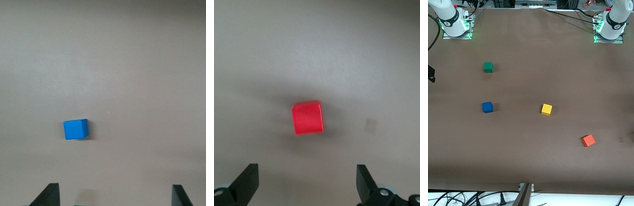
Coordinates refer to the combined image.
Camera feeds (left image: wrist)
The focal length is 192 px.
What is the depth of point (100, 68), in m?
0.535
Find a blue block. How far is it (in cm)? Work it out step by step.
Position in the image: (76, 129)
Edge pixels: (64, 130), (88, 128)
Span in the image = √((88 - 64)² + (130 - 128)²) = 24 px
Physical span ≈ 6.4 cm
Distance = focal length × physical span / span in the image = 192 × 6.4 / 24 = 51.2 cm
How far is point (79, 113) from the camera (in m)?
0.549
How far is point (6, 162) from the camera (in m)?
0.575
